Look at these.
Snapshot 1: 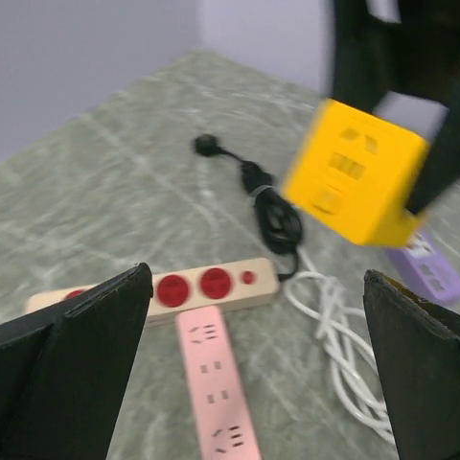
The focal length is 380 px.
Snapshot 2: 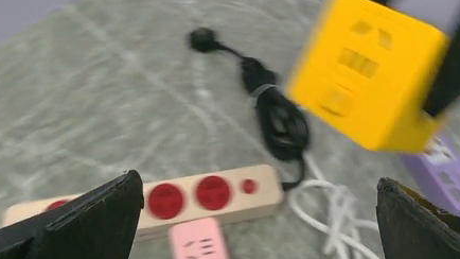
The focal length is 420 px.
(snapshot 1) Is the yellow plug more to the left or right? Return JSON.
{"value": "right"}
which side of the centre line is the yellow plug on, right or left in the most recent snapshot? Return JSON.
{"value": "right"}
